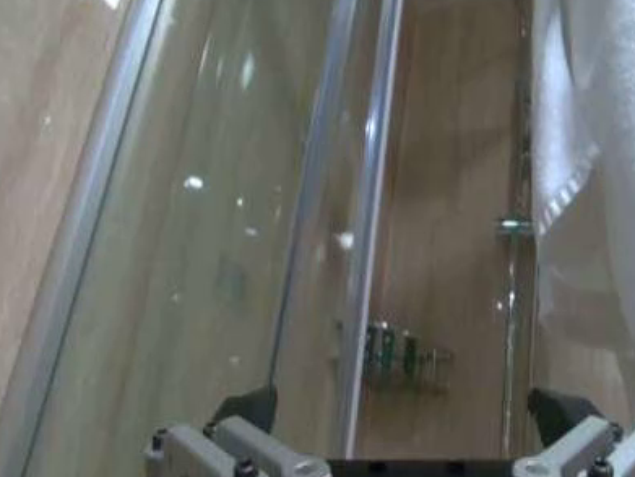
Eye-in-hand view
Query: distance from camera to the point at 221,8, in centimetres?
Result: Roughly 94.2 centimetres
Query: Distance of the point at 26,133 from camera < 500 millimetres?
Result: No
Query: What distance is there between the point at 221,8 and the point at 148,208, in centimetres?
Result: Roughly 32.0 centimetres
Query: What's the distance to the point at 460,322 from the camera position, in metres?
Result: Roughly 1.286 metres
